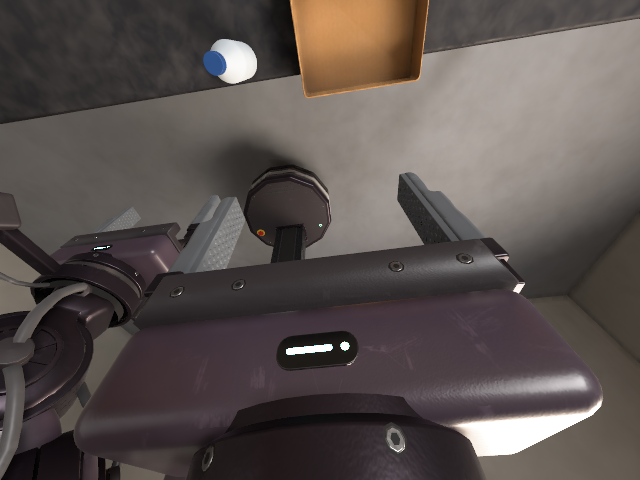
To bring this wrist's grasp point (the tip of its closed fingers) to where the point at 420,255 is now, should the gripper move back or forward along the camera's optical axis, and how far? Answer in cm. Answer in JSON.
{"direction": "back", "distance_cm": 8.7}

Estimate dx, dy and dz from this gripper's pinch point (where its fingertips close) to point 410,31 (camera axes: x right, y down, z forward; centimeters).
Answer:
(19.9, -42.5, 34.0)

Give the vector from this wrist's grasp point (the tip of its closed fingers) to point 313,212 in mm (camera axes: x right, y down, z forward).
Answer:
(-37, -132, 1188)

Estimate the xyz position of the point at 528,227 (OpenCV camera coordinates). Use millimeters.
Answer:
(1624, -97, 1791)

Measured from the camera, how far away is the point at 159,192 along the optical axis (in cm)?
152.5

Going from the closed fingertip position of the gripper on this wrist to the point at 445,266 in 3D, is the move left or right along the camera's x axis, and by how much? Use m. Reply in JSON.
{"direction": "right", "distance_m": 0.039}

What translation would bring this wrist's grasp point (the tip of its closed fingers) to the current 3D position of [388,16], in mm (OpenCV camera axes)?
(146, -442, 324)

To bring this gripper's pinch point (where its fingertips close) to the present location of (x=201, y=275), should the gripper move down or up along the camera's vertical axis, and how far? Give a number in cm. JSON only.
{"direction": "down", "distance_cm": 4.2}

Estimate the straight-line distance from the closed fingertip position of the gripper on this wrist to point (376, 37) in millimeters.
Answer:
555

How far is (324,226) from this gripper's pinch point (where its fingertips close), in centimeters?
125.4

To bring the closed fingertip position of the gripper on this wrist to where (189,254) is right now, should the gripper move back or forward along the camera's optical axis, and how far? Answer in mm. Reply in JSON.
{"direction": "back", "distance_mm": 50}

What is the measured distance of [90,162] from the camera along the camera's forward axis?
1.391m

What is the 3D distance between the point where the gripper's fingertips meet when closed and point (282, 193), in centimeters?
114.9

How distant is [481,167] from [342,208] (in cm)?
92.3

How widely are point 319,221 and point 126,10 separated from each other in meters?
1.062

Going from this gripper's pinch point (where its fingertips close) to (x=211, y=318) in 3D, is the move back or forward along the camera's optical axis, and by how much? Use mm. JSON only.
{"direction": "back", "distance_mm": 94}

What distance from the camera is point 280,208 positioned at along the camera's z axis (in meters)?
1.327

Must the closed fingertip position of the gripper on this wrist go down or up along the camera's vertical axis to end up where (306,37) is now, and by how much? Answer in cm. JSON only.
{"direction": "up", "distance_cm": 41.3}

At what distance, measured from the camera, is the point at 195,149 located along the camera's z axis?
1360mm

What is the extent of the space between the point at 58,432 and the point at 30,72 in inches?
32.35
